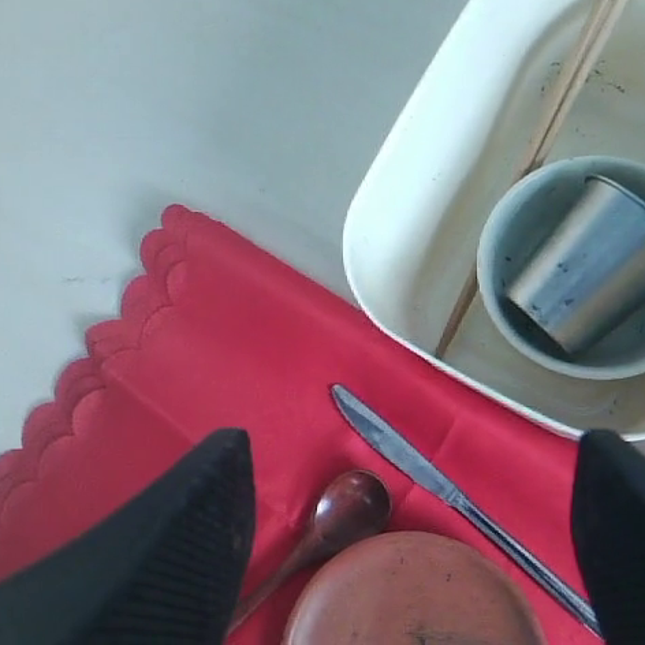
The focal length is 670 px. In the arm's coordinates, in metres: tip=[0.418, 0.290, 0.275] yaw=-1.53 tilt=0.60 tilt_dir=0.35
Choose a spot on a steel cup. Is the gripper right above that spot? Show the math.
Steel cup: pixel (593, 263)
Where the gripper would land: (502, 451)
Offset right in the picture: about 0.050 m
Offset up in the picture: about 0.097 m
Picture right, in the arm's axes = (cos(yaw), sin(yaw)) = (cos(-1.53), sin(-1.53)) = (0.041, -0.999)
Picture up, in the arm's axes = (-sin(yaw), cos(yaw)) = (0.999, 0.041)
Move = offset right * picture right + offset up * picture up = 0.050 * (0.041, -0.999) + 0.097 * (0.999, 0.041) = (0.099, -0.046) m
New position = tip + move = (0.418, 0.290) + (0.099, -0.046) = (0.517, 0.244) m
Length of the move = sqrt(0.099^2 + (-0.046)^2) = 0.109 m
Lined up (within 0.02 m)? 0.109 >= 0.02, so no
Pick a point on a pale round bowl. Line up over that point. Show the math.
Pale round bowl: pixel (498, 268)
Where the gripper would land: (502, 451)
Offset right in the picture: about -0.001 m
Offset up in the picture: about 0.104 m
Picture right, in the arm's axes = (cos(yaw), sin(yaw)) = (cos(-1.53), sin(-1.53)) = (0.041, -0.999)
Picture up, in the arm's axes = (-sin(yaw), cos(yaw)) = (0.999, 0.041)
Move = offset right * picture right + offset up * picture up = -0.001 * (0.041, -0.999) + 0.104 * (0.999, 0.041) = (0.104, 0.005) m
New position = tip + move = (0.418, 0.290) + (0.104, 0.005) = (0.522, 0.295) m
Length of the move = sqrt(0.104^2 + 0.005^2) = 0.104 m
Already lined up (within 0.02 m)? 0.104 >= 0.02, so no
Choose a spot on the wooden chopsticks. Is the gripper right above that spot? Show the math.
Wooden chopsticks: pixel (550, 115)
Where the gripper would land: (502, 451)
Offset right in the picture: about 0.032 m
Offset up in the picture: about 0.220 m
Picture right, in the arm's axes = (cos(yaw), sin(yaw)) = (cos(-1.53), sin(-1.53)) = (0.041, -0.999)
Picture up, in the arm's axes = (-sin(yaw), cos(yaw)) = (0.999, 0.041)
Move = offset right * picture right + offset up * picture up = 0.032 * (0.041, -0.999) + 0.220 * (0.999, 0.041) = (0.221, -0.023) m
New position = tip + move = (0.418, 0.290) + (0.221, -0.023) = (0.639, 0.267) m
Length of the move = sqrt(0.221^2 + (-0.023)^2) = 0.222 m
Lined up (within 0.02 m)? 0.222 >= 0.02, so no
